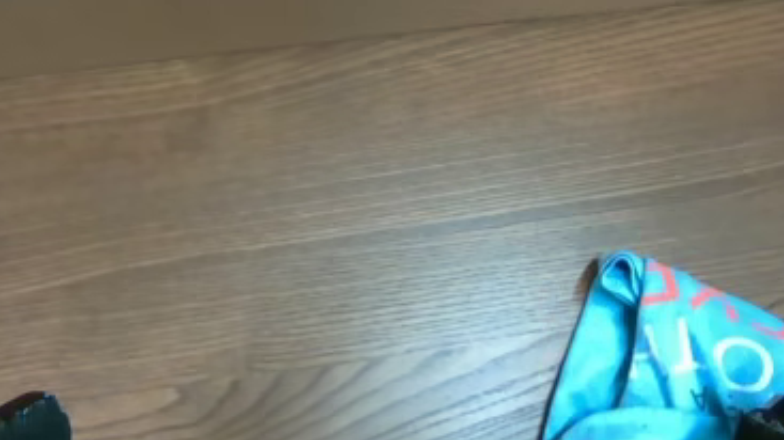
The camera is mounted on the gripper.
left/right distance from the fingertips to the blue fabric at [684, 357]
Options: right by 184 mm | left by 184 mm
right by 184 mm
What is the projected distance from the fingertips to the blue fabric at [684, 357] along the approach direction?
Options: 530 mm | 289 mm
289 mm
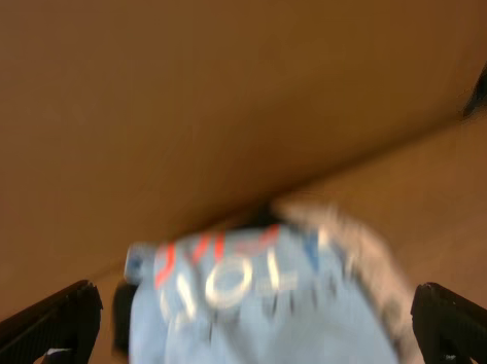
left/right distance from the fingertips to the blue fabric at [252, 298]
Left by 3 mm.
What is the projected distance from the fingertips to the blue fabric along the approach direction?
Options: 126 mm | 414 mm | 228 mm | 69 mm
126 mm
